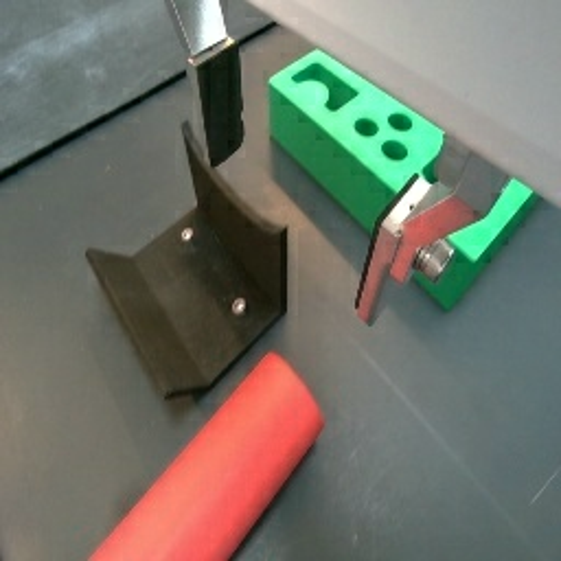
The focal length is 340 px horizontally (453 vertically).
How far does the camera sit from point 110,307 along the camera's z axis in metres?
0.283

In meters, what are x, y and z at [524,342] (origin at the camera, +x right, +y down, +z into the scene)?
(0.191, 0.036, 0.258)

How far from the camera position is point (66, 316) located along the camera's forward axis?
0.920 ft

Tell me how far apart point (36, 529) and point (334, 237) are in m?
0.268

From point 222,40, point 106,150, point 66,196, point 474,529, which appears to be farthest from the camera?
point 106,150

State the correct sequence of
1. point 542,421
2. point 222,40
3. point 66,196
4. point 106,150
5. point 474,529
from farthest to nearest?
point 106,150 → point 66,196 → point 542,421 → point 474,529 → point 222,40

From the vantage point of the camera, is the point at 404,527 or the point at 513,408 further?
the point at 513,408

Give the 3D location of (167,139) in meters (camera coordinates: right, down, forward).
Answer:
(-0.119, -0.119, 0.381)

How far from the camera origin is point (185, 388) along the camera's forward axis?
0.223 m

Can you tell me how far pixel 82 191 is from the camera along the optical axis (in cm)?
34.7

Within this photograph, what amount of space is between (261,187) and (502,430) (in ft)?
0.817

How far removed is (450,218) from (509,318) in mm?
220

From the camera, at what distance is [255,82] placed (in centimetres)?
42.6

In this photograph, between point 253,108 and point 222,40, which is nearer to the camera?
point 222,40

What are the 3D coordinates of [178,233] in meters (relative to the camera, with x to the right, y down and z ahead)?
(-0.086, -0.032, 0.309)

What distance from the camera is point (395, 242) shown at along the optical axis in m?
0.111

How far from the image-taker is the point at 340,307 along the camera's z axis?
27.7 cm

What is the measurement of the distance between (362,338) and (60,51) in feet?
1.294

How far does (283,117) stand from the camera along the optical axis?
342mm

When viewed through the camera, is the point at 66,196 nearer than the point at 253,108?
Yes

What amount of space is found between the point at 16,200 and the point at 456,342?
421 mm

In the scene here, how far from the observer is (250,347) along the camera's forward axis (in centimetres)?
26.1

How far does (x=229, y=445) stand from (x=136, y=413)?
87 mm
